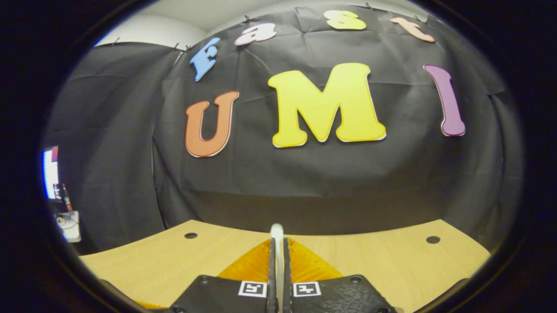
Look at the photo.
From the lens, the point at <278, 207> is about 51 centimetres away.
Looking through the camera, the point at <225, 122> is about 61 centimetres away.
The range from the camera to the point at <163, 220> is 77 centimetres.
